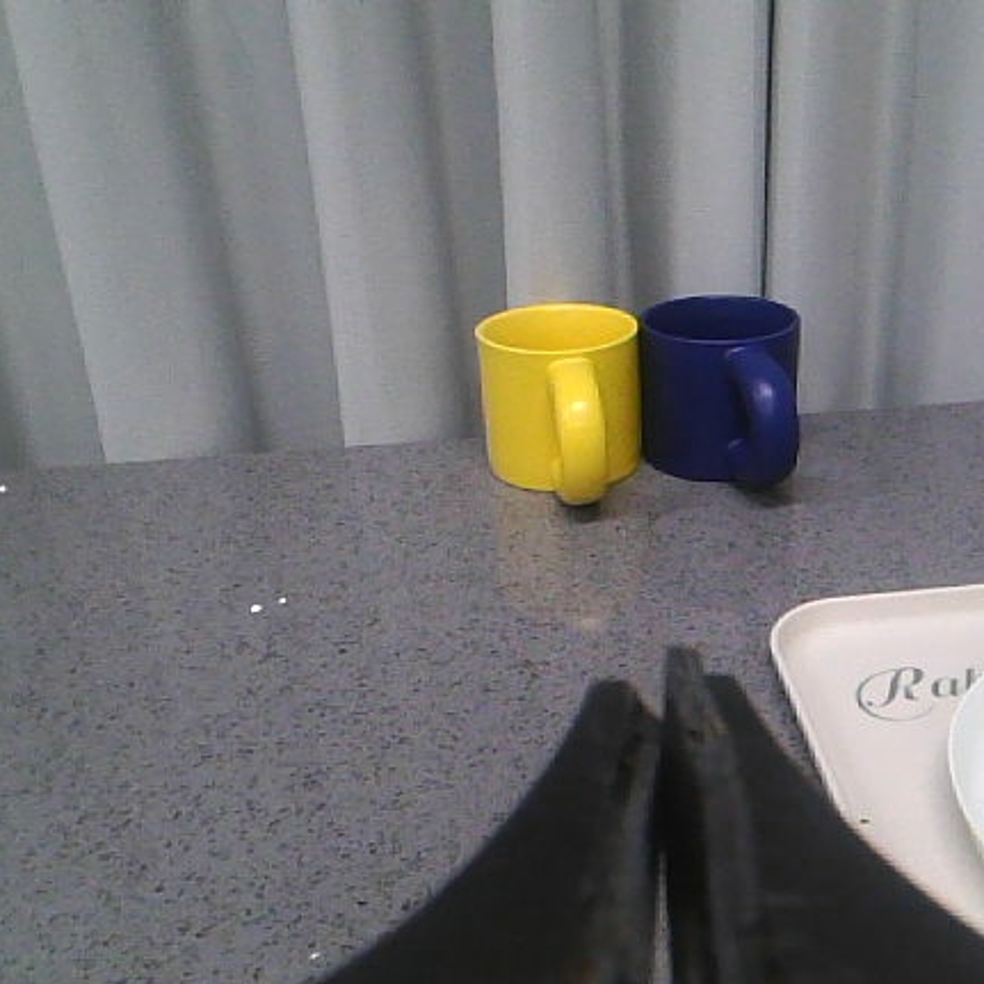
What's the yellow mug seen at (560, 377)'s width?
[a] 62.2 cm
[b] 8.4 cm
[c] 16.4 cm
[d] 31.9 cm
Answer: b
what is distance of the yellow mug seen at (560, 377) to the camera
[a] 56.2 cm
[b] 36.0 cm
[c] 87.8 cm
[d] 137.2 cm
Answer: a
